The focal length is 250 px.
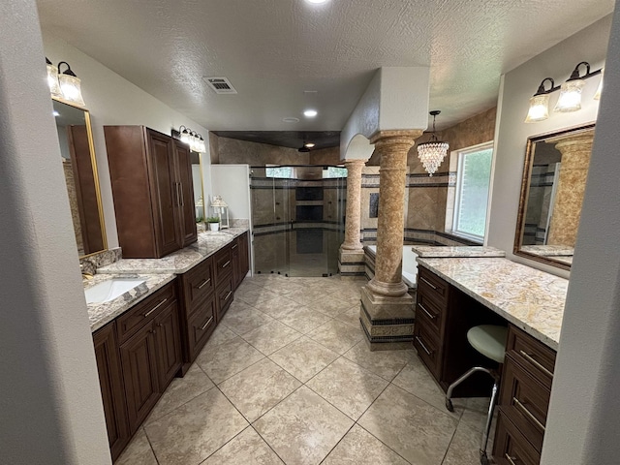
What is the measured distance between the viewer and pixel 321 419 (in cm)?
163

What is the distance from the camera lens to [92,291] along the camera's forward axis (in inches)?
66.8

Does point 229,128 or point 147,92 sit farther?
point 229,128

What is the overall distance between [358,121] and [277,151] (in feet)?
9.77

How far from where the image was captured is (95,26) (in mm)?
1485

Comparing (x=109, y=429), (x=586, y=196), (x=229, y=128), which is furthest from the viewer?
(x=229, y=128)

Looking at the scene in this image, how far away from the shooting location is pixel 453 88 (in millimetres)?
2486

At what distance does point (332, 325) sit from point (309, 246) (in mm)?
2984

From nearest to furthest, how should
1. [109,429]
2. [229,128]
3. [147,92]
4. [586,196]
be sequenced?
[586,196] < [109,429] < [147,92] < [229,128]

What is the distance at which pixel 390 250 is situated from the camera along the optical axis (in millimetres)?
2342

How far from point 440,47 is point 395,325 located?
225 centimetres

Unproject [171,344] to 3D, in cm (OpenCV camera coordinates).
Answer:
(-103, 84, 186)

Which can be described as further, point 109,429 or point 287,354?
point 287,354

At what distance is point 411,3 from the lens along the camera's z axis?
1.30 metres

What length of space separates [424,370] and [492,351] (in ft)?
2.77

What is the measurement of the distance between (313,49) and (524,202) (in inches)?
77.7

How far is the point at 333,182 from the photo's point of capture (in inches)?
195

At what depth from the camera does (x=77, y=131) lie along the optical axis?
70.9 inches

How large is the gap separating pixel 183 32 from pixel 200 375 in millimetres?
2445

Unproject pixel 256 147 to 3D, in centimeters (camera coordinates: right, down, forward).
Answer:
(-108, -171, 500)

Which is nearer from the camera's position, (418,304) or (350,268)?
(418,304)

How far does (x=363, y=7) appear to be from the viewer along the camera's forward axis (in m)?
1.33

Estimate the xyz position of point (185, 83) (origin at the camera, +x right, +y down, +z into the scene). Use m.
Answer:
(-1.14, -1.37, 2.28)
